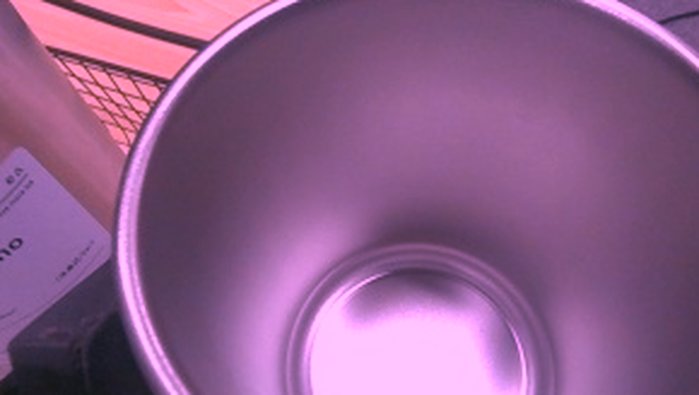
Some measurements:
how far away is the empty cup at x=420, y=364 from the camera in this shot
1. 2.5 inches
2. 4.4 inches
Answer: 2. 4.4 inches
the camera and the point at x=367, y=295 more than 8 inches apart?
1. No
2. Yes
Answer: 1. No
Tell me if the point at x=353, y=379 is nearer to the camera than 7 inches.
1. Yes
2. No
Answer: 1. Yes
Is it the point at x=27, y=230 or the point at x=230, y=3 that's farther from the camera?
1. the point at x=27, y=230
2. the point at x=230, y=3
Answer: 2. the point at x=230, y=3
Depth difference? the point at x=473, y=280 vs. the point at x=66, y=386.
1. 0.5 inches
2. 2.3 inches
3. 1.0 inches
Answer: 2. 2.3 inches
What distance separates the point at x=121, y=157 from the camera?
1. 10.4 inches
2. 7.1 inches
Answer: 2. 7.1 inches
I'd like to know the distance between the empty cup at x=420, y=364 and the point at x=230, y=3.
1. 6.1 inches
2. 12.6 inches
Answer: 2. 12.6 inches
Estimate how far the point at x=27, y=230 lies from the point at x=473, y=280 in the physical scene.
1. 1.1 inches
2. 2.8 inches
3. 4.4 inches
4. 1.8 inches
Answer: 3. 4.4 inches
